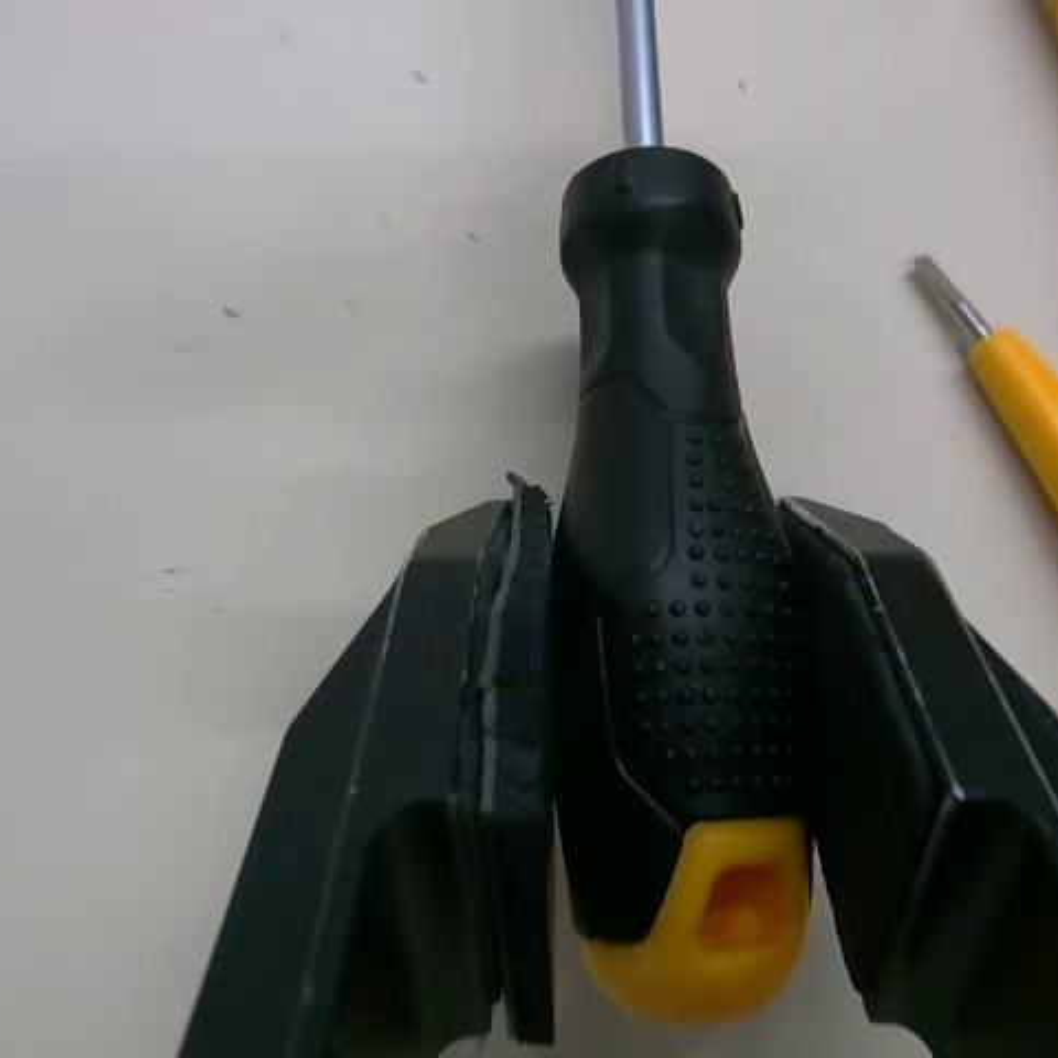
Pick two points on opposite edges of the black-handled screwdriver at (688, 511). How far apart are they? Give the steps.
Actual size ≈ 2.1 cm
Edge pixels: (560, 511), (776, 511)
Size in pixels = 776 - 560 = 216 px
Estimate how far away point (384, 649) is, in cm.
6.3
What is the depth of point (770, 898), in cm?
7.0
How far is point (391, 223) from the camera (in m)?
0.13
